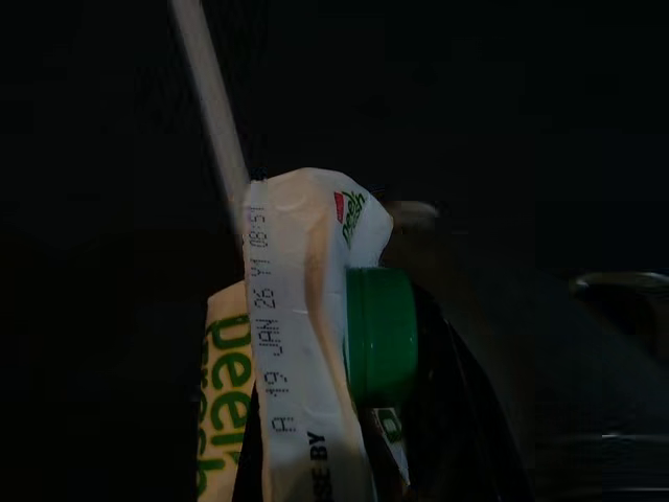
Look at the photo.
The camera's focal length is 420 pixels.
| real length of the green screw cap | 27 mm. |
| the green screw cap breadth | 12 mm. |
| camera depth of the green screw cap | 74 mm. |
